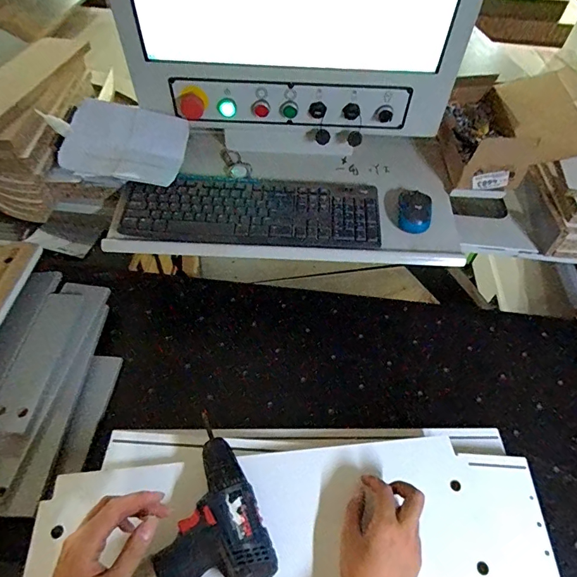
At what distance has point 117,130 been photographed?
29.11 inches

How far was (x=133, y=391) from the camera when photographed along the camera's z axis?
674 millimetres

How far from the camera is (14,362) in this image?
62.7 centimetres

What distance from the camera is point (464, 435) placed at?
626 millimetres

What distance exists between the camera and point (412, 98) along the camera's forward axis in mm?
712

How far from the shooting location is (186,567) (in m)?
0.45

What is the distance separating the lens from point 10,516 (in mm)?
540

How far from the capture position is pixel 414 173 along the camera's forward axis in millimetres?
782

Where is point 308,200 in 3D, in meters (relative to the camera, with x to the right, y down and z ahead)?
(0.035, -0.153, 0.715)

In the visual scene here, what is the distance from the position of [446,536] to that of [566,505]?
0.22 meters

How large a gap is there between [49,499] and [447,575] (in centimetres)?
50.9

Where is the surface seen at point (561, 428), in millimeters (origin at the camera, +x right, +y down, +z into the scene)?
(442, 227, 666)

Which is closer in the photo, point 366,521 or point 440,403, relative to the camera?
point 366,521

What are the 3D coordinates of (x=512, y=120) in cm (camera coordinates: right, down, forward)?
(41.1, -30.8, 75.4)

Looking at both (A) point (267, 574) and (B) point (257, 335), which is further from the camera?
(B) point (257, 335)

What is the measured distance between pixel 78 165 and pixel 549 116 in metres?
0.85

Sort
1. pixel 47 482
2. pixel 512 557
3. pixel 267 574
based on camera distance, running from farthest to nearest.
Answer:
pixel 47 482 → pixel 512 557 → pixel 267 574

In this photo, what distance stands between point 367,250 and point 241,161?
303 millimetres

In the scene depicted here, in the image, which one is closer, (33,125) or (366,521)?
(366,521)

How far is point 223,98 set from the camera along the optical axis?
2.319 ft

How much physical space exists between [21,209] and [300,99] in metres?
0.55

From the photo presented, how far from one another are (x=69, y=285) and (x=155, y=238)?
0.610ft

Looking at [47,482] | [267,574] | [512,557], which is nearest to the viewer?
[267,574]
